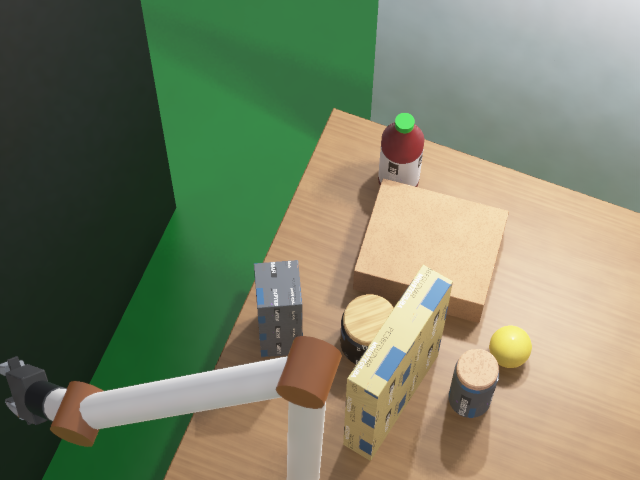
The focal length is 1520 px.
### Measure the spot at pixel x=395, y=261 to the bottle @ x=401, y=151, straight line. In feet, please. Format: JSON
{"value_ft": 0.6}

### Quick one: depth of the spot at pixel x=245, y=458 (feet)? Format: JSON
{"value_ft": 7.7}

### Work out which of the box @ x=278, y=306 and the spot at pixel x=516, y=133 is closer to the camera. Format: JSON
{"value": "box @ x=278, y=306"}

### How far away does the bottle @ x=401, y=151 sit from the point where this was shot (feet)? Format: JSON
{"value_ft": 8.0}

### distance camera the spot at pixel x=417, y=194
In feet, please. Format: JSON
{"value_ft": 8.1}

### How far is the spot at pixel x=455, y=202 from the box @ x=278, y=306 (feet)? Format: JSON
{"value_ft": 1.3}

